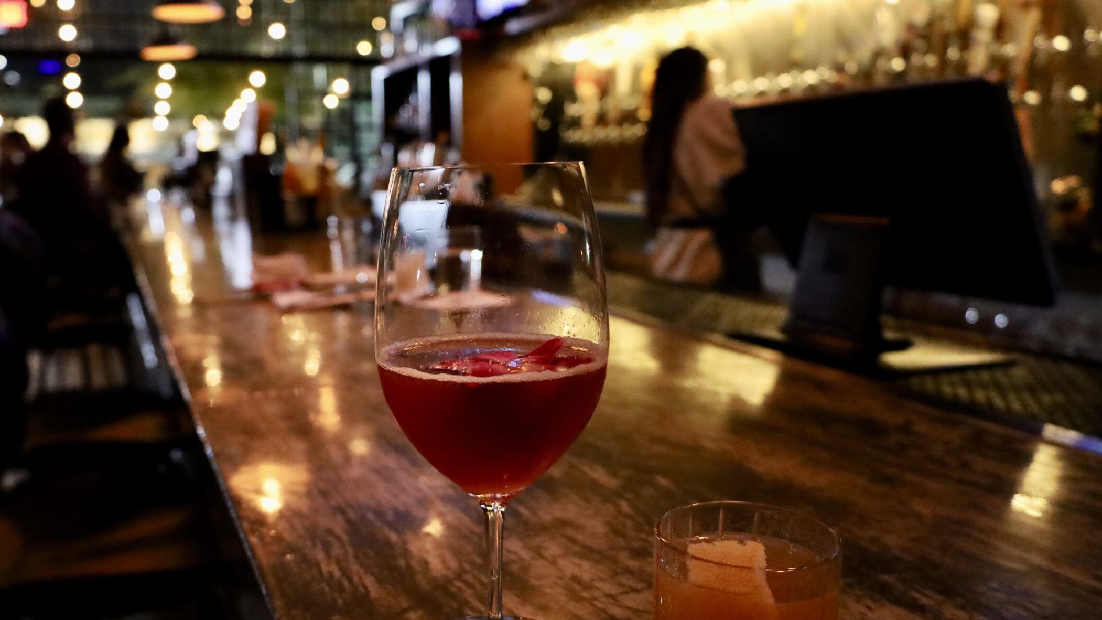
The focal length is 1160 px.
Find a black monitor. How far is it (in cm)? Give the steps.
Pixel: (896, 206)
Opposite edges: (756, 203), (1040, 209)
Apparent size = √((1040 - 756)² + (209 - 203)²) = 284 px
Real size ≈ 35.6 cm
Distance from the camera = focal length × real size / apparent size = 1160 × 35.6 / 284 = 145.4 cm
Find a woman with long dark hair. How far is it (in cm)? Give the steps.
Pixel: (694, 179)
Opposite edges: (678, 50), (708, 284)
Apparent size = √((708 - 678)² + (284 - 50)²) = 236 px
Real size ≈ 62.3 cm
Distance from the camera = focal length × real size / apparent size = 1160 × 62.3 / 236 = 306.2 cm
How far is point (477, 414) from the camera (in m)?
0.757
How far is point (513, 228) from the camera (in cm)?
79.5
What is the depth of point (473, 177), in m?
0.784
